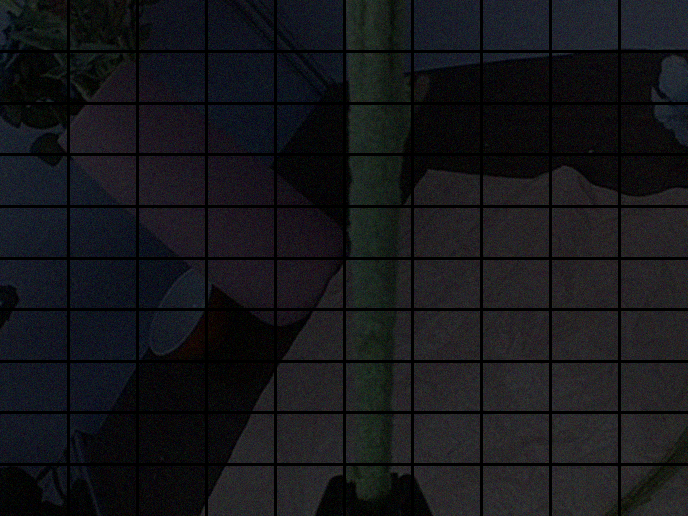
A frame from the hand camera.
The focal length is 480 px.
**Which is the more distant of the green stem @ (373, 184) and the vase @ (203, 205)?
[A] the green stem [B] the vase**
B

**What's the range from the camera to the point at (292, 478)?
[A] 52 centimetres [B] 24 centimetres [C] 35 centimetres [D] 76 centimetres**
C

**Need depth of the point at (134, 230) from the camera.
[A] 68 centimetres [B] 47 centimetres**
A

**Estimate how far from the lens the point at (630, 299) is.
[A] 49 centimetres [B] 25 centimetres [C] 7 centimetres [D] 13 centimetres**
B

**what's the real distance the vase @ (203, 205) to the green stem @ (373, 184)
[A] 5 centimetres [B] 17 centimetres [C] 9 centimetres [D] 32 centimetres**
D

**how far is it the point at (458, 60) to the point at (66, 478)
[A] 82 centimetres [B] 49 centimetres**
A

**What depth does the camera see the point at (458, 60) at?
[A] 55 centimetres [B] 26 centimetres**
A

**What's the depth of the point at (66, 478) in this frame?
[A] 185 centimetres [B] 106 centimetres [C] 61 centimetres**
C

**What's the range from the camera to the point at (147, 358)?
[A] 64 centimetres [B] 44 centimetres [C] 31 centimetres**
A

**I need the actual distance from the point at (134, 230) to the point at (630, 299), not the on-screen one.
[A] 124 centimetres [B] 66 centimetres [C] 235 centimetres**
B

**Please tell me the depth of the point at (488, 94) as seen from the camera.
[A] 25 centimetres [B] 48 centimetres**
B

